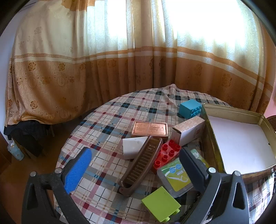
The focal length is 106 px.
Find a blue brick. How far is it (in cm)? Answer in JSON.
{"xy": [190, 108], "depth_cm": 24.1}
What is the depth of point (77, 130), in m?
0.226
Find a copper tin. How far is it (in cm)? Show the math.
Location: (150, 129)
Opposite edges: (132, 127), (168, 131)
Size in the image = √((168 - 132)² + (131 - 127)²) = 36 px
Real size ≈ 7.2 cm
Depth = focal length · real size / size in the image = 106 · 7.2 / 36 = 21.2 cm
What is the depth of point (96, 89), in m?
1.121
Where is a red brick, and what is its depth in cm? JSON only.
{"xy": [167, 153], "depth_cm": 15.9}
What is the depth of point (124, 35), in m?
0.603
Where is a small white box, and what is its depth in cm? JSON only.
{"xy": [188, 131], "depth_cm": 16.5}
